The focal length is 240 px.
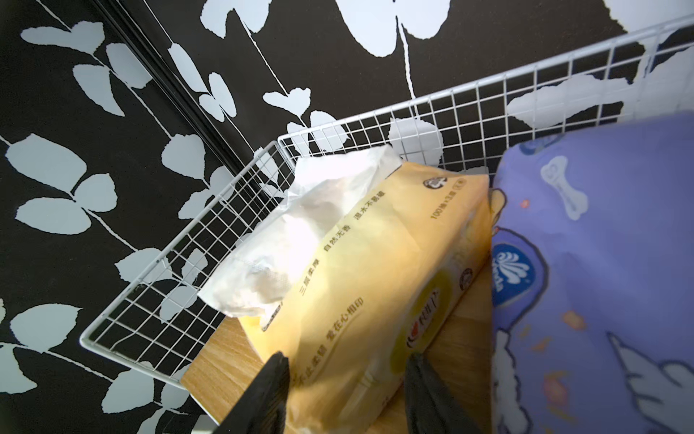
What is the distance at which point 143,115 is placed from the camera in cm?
51.8

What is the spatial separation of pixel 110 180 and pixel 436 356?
64.6cm

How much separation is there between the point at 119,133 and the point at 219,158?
197 millimetres

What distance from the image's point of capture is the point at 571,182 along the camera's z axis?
0.085m

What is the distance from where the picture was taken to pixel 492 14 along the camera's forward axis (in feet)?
0.766

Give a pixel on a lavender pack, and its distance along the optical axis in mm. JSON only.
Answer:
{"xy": [601, 263], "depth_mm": 71}

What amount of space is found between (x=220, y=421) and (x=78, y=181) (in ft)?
1.816

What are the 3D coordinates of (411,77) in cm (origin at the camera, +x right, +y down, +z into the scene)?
(8.7, -17.2, 30.7)

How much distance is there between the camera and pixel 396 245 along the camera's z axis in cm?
10.6

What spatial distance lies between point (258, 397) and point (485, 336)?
96mm

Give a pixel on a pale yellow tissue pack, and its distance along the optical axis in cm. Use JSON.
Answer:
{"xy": [367, 271], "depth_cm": 10.1}

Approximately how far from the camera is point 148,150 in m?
0.527

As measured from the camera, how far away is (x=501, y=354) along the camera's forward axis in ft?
0.238

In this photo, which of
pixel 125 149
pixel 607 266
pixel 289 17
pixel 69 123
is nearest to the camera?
pixel 607 266

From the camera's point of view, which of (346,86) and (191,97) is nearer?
(346,86)

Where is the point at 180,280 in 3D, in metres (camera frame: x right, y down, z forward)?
(-0.397, 0.130, 0.591)

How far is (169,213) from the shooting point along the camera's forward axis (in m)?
0.565

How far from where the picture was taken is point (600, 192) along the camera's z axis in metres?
0.078
